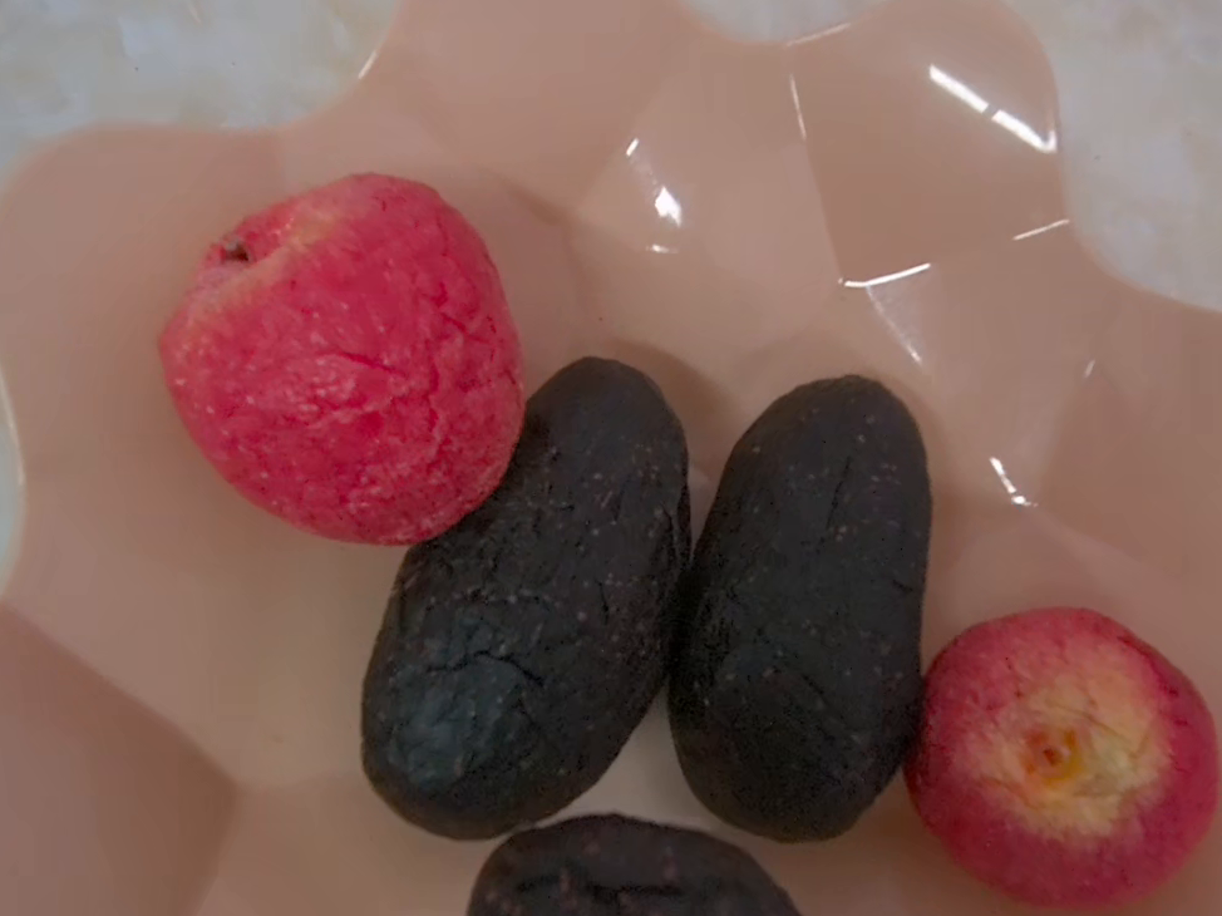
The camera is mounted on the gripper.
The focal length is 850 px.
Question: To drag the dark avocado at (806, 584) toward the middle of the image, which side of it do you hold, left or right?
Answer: left

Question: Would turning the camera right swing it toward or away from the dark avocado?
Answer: toward

